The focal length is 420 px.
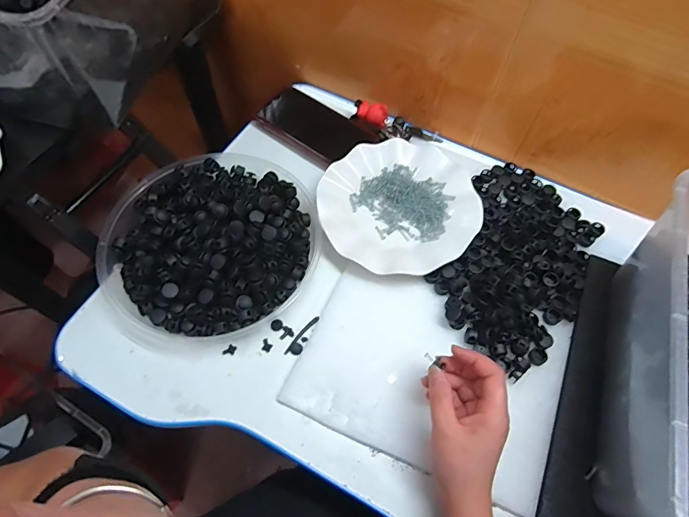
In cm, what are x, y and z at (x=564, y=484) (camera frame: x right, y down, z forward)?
(19.3, 19.8, 36.9)

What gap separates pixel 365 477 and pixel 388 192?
313 mm

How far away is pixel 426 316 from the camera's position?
0.444 m

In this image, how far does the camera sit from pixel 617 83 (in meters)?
0.424

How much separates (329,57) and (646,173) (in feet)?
1.405

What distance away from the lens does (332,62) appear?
0.596m

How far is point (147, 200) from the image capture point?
1.579 ft

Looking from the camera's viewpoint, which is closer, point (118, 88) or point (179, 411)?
point (179, 411)

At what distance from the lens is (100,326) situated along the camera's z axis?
45.4 centimetres

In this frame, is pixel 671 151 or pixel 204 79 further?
pixel 204 79

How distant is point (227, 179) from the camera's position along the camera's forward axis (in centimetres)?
52.0

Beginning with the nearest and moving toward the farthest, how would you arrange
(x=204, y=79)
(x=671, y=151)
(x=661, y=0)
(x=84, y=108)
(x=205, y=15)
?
(x=661, y=0) < (x=84, y=108) < (x=671, y=151) < (x=205, y=15) < (x=204, y=79)

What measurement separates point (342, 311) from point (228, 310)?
0.389ft

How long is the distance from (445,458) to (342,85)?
51.2cm

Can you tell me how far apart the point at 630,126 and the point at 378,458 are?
435mm

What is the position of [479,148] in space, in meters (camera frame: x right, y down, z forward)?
(0.185, -0.150, 0.577)

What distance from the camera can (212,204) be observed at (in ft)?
1.558

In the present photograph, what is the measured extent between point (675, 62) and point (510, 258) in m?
0.231

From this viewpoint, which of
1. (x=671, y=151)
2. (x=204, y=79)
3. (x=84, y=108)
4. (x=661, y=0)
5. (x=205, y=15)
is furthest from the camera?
(x=204, y=79)

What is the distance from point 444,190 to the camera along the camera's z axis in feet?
1.688

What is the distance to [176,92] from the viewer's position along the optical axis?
64.5cm

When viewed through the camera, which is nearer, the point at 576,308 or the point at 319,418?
the point at 319,418

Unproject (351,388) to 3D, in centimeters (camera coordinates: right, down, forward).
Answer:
(0.7, 12.9, 41.8)
